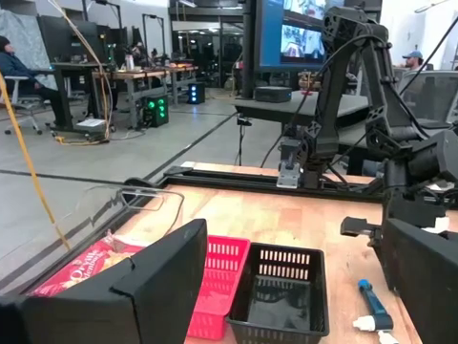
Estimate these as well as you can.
For someone standing in front of the camera and facing it, is the red food packet at (108,251) to their right or left?

right

After a pan to centre the red food packet at (108,251) that stops halfway, on which side of centre does the red food packet at (108,251) remain, left or right?

left

